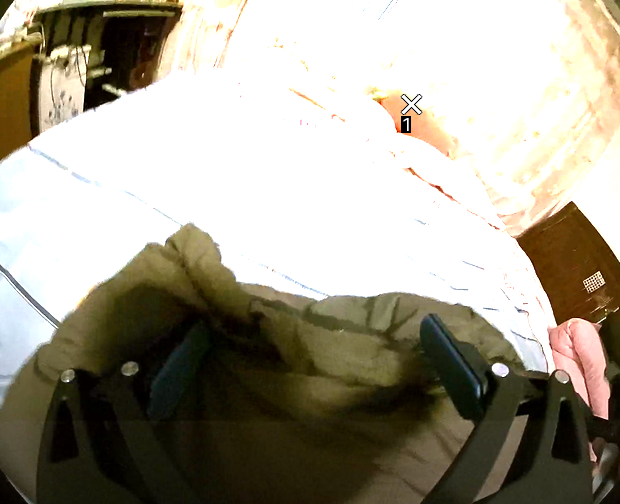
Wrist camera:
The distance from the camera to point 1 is 102 cm.
